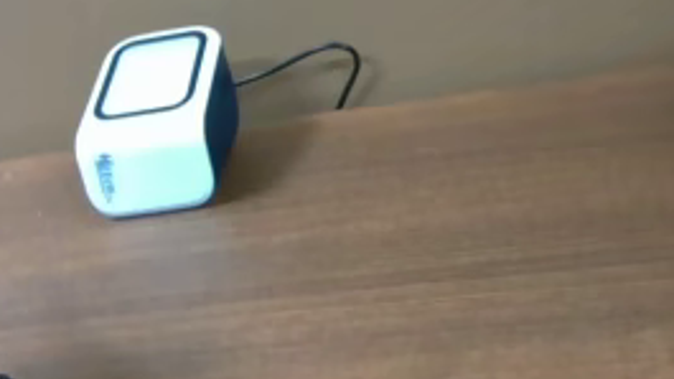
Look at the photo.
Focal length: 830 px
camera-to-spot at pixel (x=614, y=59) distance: 0.603 m.
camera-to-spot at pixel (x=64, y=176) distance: 0.655 m.
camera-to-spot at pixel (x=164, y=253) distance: 0.520 m.
